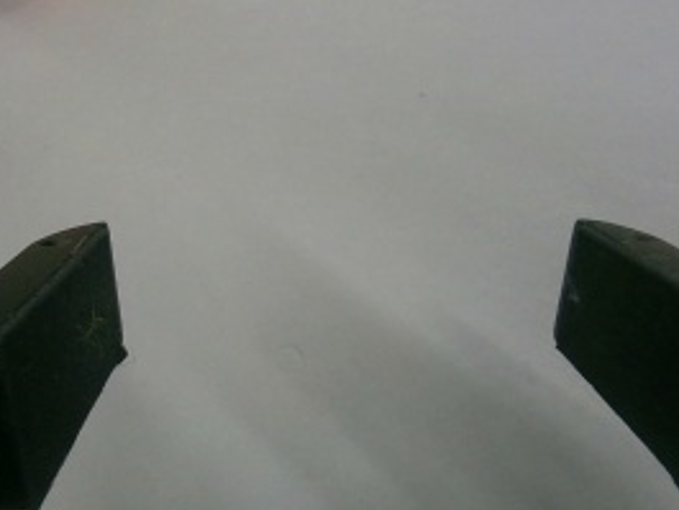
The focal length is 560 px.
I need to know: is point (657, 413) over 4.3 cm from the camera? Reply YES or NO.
YES
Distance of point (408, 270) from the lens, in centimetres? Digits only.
14.3
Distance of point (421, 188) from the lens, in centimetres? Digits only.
15.5
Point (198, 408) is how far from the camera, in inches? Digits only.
5.3
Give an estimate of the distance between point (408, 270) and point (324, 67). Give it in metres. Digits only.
0.081
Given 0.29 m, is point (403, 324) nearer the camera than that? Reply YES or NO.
YES
